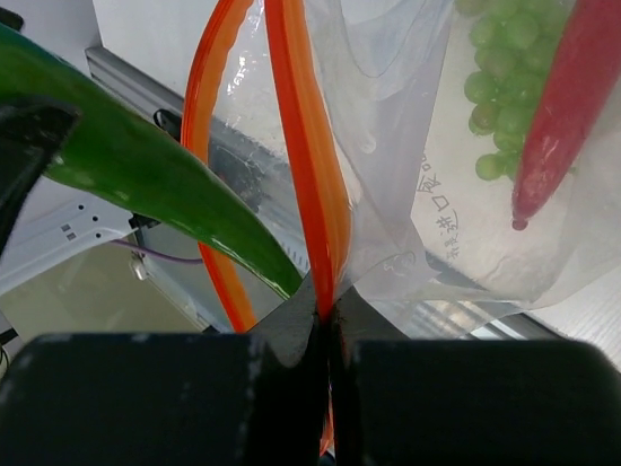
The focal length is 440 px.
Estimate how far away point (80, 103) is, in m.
0.122
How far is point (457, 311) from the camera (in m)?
0.445
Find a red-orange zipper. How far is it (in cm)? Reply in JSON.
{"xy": [307, 142], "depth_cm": 10.7}
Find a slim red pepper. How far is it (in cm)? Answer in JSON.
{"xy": [579, 64], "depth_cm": 24.4}
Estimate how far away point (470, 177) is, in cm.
35.7
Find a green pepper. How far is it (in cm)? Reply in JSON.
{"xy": [143, 166], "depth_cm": 13.4}
